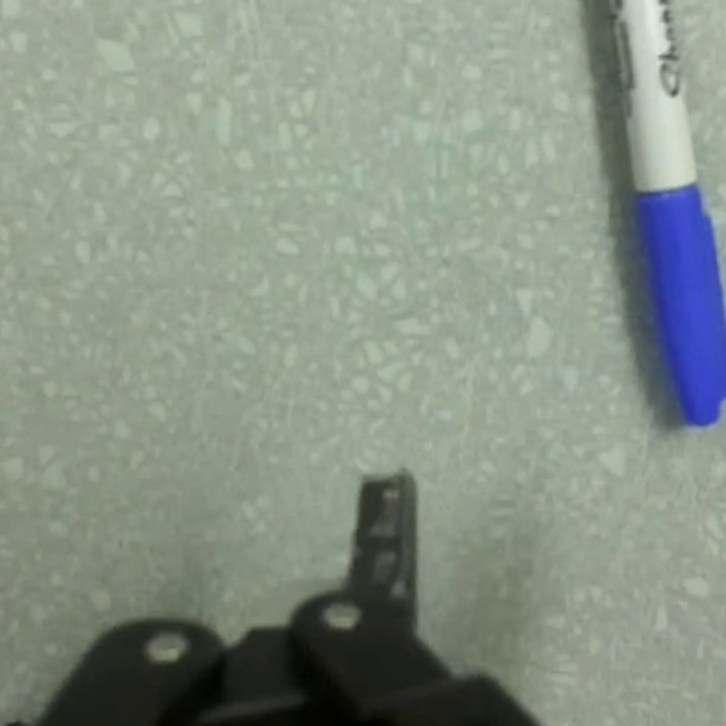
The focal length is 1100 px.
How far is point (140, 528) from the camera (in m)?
0.27
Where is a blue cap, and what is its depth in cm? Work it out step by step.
Pixel: (675, 227)
Edge pixels: (671, 191), (707, 424)
Span in pixels = √((707 - 671)² + (424 - 191)²) = 236 px
Real span ≈ 5.2 cm
Distance from the camera = focal length · real span / span in pixels = 1100 · 5.2 / 236 = 24.2 cm
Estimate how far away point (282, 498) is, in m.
0.26
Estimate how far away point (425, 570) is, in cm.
26.6
